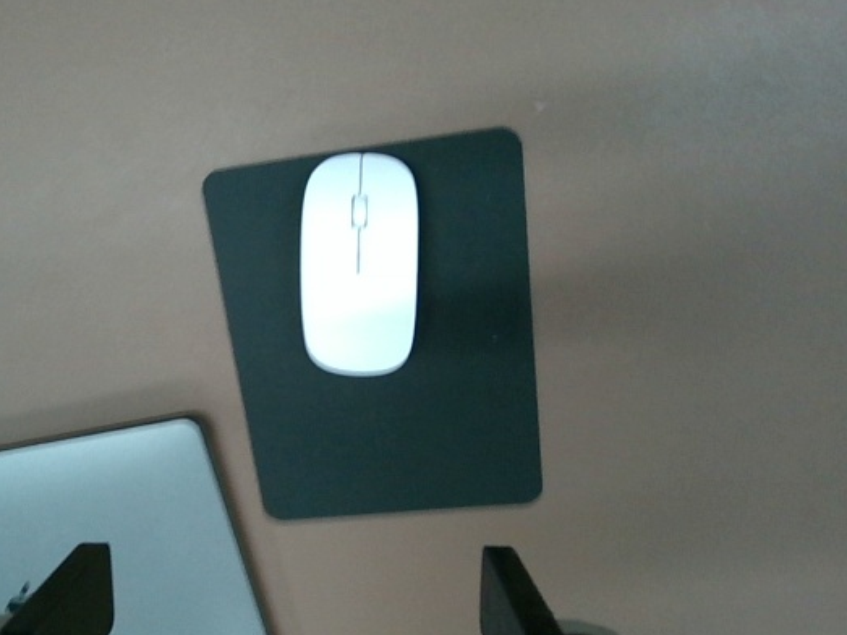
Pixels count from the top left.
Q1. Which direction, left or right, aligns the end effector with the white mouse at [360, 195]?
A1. Right, no doubt.

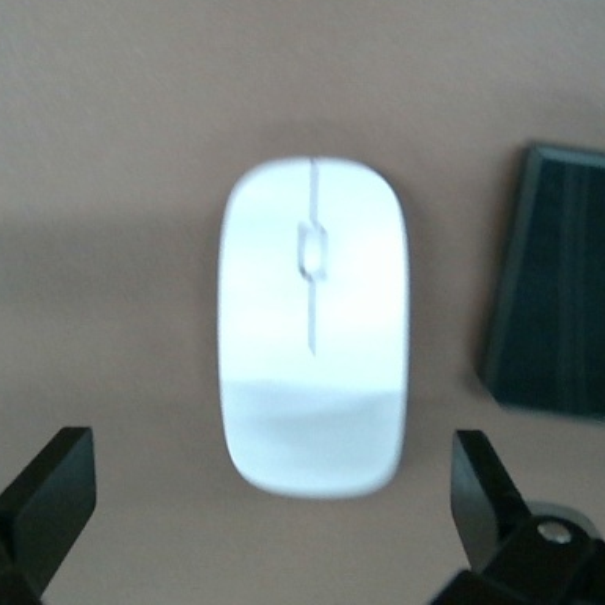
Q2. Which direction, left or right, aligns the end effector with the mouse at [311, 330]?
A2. Right, no doubt.

